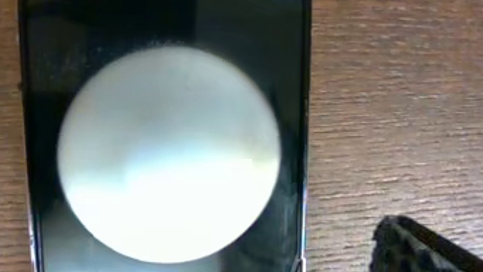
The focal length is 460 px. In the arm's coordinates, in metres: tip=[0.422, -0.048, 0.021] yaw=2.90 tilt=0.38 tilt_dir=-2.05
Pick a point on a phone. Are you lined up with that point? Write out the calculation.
Phone: at (172, 265)
Going straight down, the gripper lands at: (173, 199)
Offset right in the picture ≈ 0.001 m
Offset up in the picture ≈ -0.019 m
Picture right, in the arm's axes = (cos(yaw), sin(yaw)) = (cos(2.90), sin(2.90)) = (-0.971, 0.239)
Picture up, in the arm's axes = (-sin(yaw), cos(yaw)) = (-0.239, -0.971)
Move = offset right × picture right + offset up × picture up = 0.001 × (-0.971, 0.239) + (-0.019) × (-0.239, -0.971) = (0.004, 0.019) m
Goal = tip + move = (0.422, -0.048) + (0.004, 0.019) = (0.426, -0.029) m
Distance to move = √(0.004² + 0.019²) = 0.019 m
Lined up (within 0.02 m)? 0.019 < 0.02, so yes
